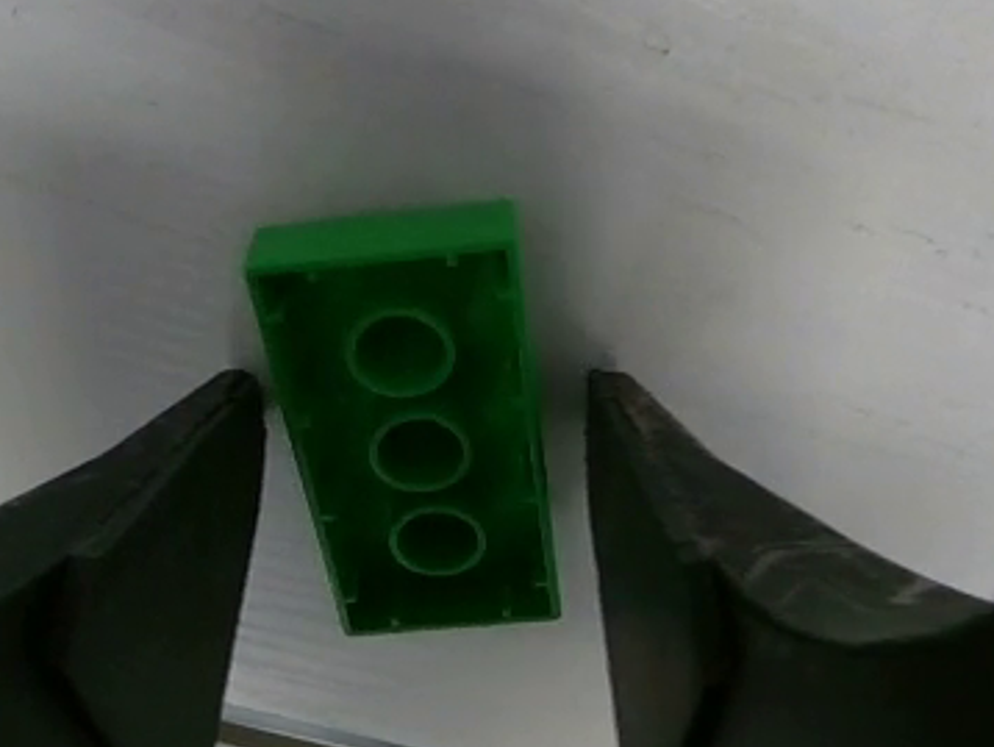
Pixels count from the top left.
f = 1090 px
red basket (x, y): Not in this picture
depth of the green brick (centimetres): 14.2
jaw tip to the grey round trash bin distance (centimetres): Not visible
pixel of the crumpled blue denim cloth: No crumpled blue denim cloth in this image
